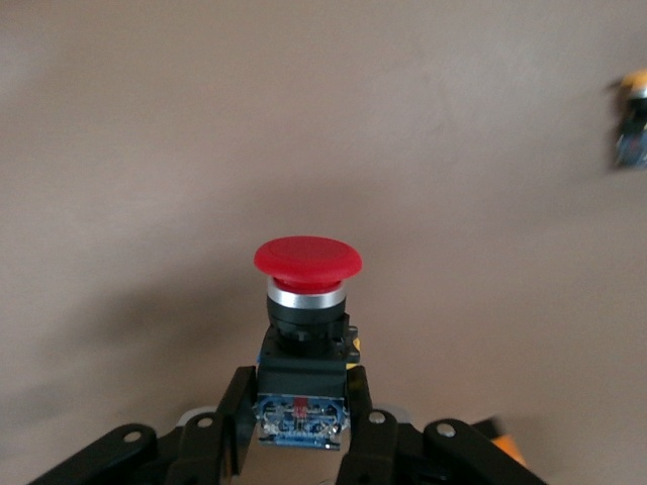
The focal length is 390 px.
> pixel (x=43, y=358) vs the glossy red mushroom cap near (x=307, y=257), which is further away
pixel (x=43, y=358)
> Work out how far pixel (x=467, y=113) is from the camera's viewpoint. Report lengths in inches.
approximately 14.2 in
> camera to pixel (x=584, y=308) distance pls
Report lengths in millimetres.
approximately 393 mm
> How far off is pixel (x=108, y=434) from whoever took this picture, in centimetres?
approximately 10.9 cm
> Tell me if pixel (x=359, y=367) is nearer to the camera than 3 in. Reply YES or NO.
NO
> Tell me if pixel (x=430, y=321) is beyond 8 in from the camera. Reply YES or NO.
YES
